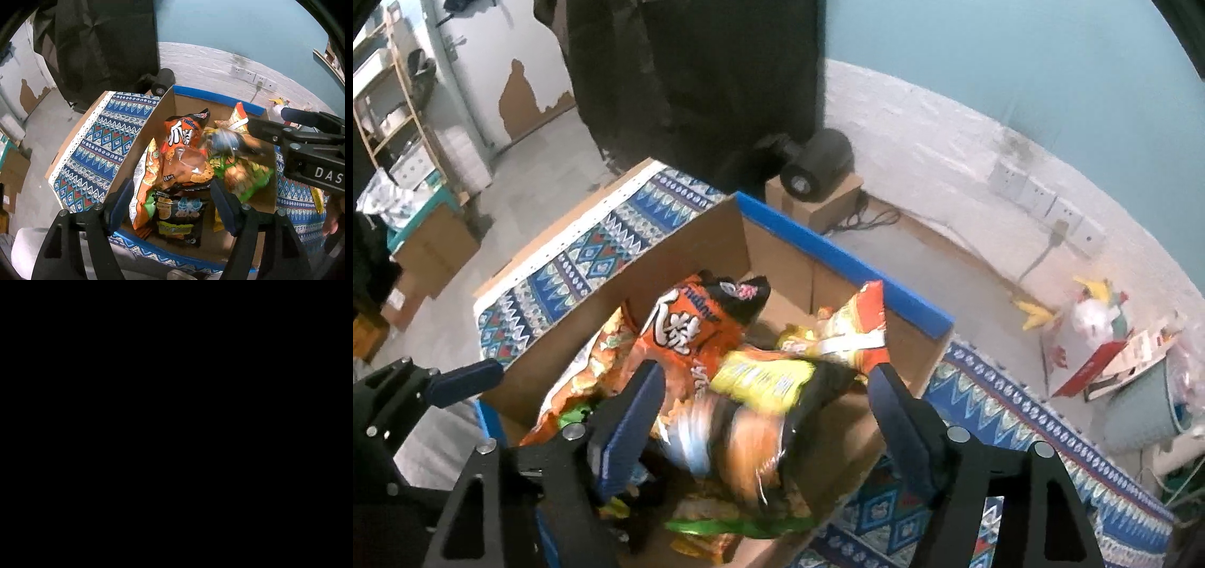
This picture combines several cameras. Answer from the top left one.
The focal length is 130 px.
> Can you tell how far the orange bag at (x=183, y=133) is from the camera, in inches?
8.4 inches
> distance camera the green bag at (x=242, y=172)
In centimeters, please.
16.8 centimeters
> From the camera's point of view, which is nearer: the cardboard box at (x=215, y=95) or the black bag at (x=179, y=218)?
the black bag
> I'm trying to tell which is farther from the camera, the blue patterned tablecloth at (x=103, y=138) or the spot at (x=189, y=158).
the blue patterned tablecloth at (x=103, y=138)
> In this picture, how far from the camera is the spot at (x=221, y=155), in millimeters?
198 millimeters
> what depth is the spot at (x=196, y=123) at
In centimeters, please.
22.6 centimeters
